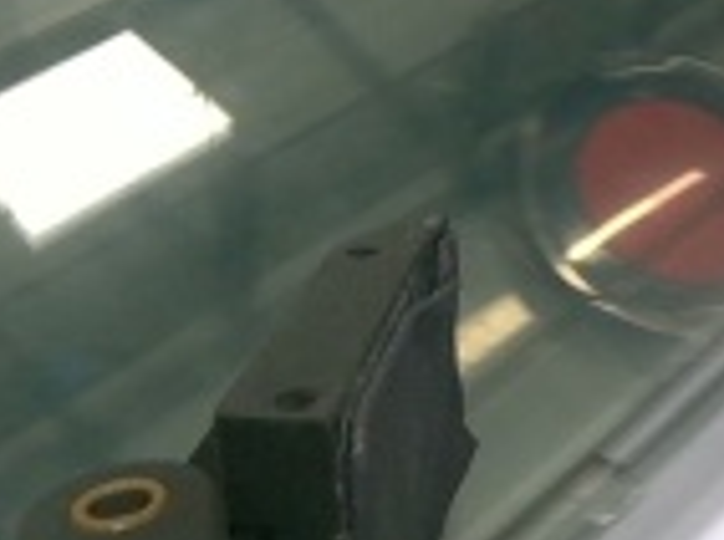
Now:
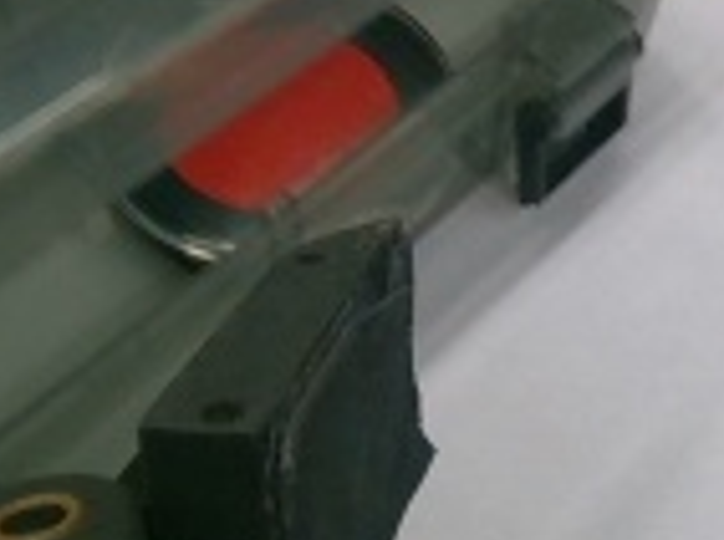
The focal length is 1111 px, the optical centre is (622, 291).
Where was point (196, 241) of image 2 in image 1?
[618, 304]
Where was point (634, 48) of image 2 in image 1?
out of view
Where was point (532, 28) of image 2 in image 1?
out of view
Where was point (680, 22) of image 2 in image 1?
out of view
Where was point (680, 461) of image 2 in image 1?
out of view
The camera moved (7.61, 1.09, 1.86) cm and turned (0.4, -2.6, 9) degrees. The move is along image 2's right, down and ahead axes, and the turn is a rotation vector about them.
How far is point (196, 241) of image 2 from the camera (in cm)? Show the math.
In image 1: (618, 304)
Lens distortion: small
Corrected for the turn = (618, 304) rotated by (-0.4, 2.6, -9) degrees = (671, 308)
Parallax in x = 671 - 196 = 475 px
Pixels from centre = 671 - 622 = 49 px
Depth = (focal length * move right - pixels from centre * move ahead) / parallax = (1111 * 7.61 - 49 * 1.86) / 475 = (8454.71 - 91.14) / 475 = 8363.57 / 475 = 17.6 cm
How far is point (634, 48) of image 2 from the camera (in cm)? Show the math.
In image 1: out of view, so can't triangulate
Depth: about 18.9 cm
